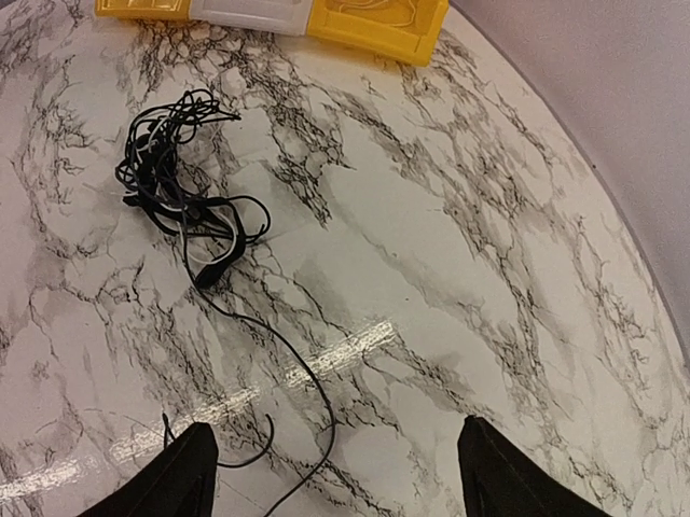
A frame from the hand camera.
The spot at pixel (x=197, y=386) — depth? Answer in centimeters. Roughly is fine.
22 centimeters or so.
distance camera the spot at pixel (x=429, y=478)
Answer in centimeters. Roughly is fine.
Its depth is about 22 centimeters.
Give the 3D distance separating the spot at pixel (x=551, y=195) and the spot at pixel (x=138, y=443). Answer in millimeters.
Roughly 406 millimeters.
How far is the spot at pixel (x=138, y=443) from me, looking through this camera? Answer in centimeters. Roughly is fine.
Around 20 centimeters.
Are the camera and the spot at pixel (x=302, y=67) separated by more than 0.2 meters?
yes
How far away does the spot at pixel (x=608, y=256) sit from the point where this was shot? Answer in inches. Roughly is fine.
Maybe 12 inches.
